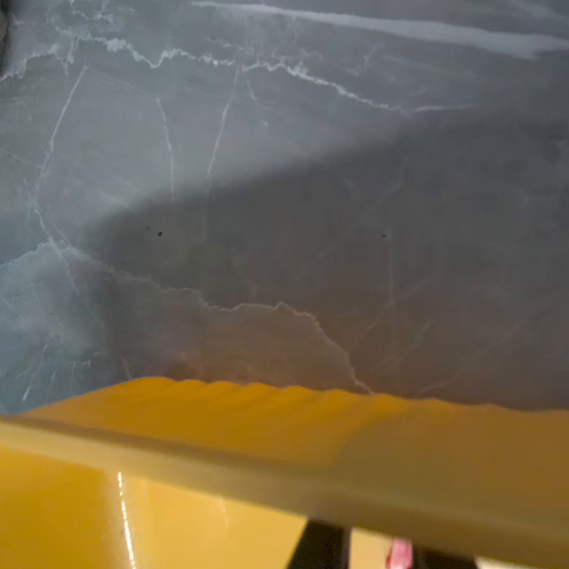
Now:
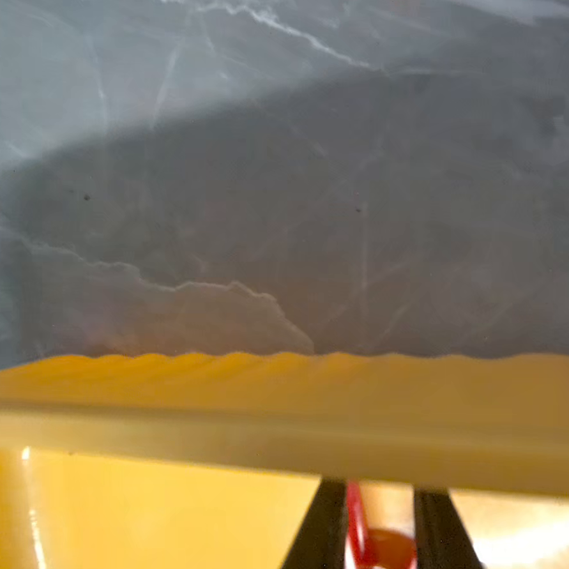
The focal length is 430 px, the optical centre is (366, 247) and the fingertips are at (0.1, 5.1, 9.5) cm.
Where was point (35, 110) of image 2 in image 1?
[118, 162]
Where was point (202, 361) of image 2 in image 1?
[266, 394]
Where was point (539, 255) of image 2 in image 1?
[550, 271]
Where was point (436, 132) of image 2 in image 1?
[450, 162]
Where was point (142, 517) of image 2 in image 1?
[212, 523]
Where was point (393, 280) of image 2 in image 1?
[417, 297]
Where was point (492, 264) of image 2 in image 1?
[506, 281]
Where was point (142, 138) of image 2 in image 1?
[202, 181]
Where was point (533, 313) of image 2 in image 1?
[547, 326]
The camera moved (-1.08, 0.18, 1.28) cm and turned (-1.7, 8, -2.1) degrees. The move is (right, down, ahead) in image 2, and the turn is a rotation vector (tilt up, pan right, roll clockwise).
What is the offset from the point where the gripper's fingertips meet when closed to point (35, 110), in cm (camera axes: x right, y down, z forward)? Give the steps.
Match in image 1: (118, 162)
Lens distortion: small, but non-square pixels can throw off triangulation
Estimated depth ≈ 14.9 cm
Right of the camera ≈ -11.6 cm
Down from the camera ≈ -4.4 cm
Offset = (right, down, depth) - fingertips = (-11.6, -4.4, 14.9) - (0.1, 5.1, 9.5) = (-11.7, -9.5, 5.4) cm
If I closed now, would that point be between the fingertips? no
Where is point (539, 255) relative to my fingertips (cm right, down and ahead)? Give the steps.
Match in image 1: (550, 271)
Lens distortion: small
With the camera's turn undone = (550, 271) rotated by (1.7, -8, 2.1) degrees = (482, 263)
Shift in x = 482 - 539 = -57 px
Pixels from centre = 482 - 366 = 116 px
Depth = (focal length * move right - pixels from centre * move ahead) / shift = (430 * (-1.08) - 116 * 1.28) / (-57) = (-464.4 - 148.48) / (-57) = -612.88 / (-57) = 10.8 cm
Right of the camera = (x - centre x) * depth / focal length = (539 - 366) * 10.8 / 430 = 4.3 cm
Down from the camera = (y - centre y) * depth / focal length = (255 - 247) * 10.8 / 430 = 0.2 cm
Offset = (right, down, depth) - fingertips = (4.3, 0.2, 10.8) - (0.1, 5.1, 9.5) = (4.2, -4.9, 1.3) cm
If I closed now, would that point be between the fingertips? no
